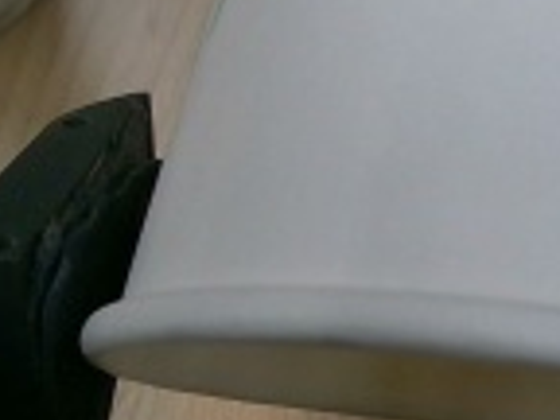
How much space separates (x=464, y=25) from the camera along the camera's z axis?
49 millimetres

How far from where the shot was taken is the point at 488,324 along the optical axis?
0.141 feet

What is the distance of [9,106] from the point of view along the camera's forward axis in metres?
0.22

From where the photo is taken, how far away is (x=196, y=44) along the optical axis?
23.2cm

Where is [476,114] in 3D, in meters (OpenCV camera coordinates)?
(0.011, -0.005, 0.047)

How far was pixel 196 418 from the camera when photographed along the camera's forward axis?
201 mm

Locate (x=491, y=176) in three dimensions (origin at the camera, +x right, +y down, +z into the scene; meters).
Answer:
(0.012, -0.002, 0.046)

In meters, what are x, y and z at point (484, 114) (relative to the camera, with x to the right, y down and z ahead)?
(0.012, -0.005, 0.047)

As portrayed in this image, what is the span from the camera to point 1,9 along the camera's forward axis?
8.78 inches

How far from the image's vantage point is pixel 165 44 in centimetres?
23.2

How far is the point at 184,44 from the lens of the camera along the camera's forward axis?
0.23m

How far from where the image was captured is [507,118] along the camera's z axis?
4.7cm
